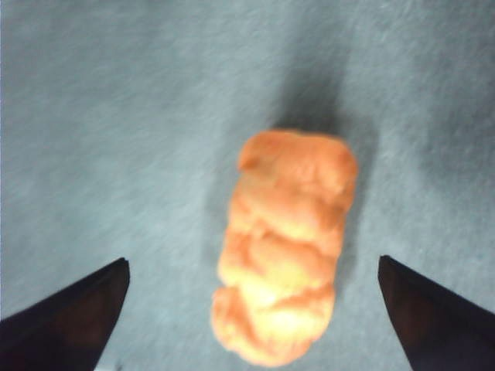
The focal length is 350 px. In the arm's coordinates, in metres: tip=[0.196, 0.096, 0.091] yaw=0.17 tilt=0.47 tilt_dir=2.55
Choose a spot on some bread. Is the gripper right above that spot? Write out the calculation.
Bread: at (282, 247)
Spot straight below the gripper: (282, 247)
Error right in the picture ≈ 0.001 m
Error up in the picture ≈ 0.000 m
Picture right, in the arm's axes = (cos(yaw), sin(yaw)) = (cos(0.17), sin(0.17)) = (0.986, 0.169)
Picture up, in the arm's axes = (-sin(yaw), cos(yaw)) = (-0.169, 0.986)
Move = error right × picture right + error up × picture up = 0.001 × (0.986, 0.169) + 0.000 × (-0.169, 0.986) = (0.001, 0.000) m
New position = tip + move = (0.196, 0.096) + (0.001, 0.000) = (0.197, 0.096) m
Distance to move = √(0.001² + 0.000²) = 0.001 m
Lined up (within 0.02 m)? 0.001 < 0.02, so yes
